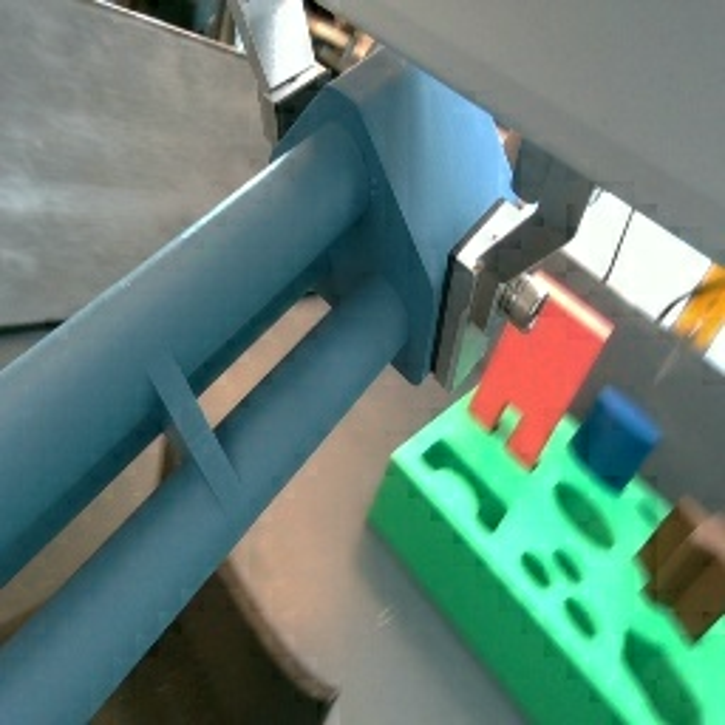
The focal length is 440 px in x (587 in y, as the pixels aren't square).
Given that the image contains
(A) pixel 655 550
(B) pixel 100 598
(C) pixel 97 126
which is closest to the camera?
(B) pixel 100 598

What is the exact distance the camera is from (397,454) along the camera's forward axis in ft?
1.010

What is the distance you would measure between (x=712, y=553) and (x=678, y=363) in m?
0.206

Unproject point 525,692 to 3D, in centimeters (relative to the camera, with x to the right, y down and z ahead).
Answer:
(10.6, 15.3, 27.0)

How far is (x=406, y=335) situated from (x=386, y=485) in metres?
0.201

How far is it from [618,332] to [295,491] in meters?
0.374

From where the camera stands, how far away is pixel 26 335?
0.312 m

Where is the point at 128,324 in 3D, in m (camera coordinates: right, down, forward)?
(-0.042, -0.005, 0.083)

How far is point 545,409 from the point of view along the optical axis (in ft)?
1.130

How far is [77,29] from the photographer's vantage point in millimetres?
364

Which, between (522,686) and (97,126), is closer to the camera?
(522,686)

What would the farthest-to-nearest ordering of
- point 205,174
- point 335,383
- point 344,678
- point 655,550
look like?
point 205,174
point 655,550
point 344,678
point 335,383

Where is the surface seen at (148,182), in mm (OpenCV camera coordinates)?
(-182, -120, 389)

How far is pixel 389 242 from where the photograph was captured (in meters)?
0.114

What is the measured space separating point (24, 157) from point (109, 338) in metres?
0.332

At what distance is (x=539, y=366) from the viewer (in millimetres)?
342

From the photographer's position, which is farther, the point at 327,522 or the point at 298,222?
the point at 327,522

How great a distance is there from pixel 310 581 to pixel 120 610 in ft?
0.670

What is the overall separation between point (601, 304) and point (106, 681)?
52.2 cm

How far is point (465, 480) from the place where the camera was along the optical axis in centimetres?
33.7

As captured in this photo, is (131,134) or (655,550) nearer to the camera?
(655,550)

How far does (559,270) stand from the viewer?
51.0 centimetres

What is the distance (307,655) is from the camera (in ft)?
0.803
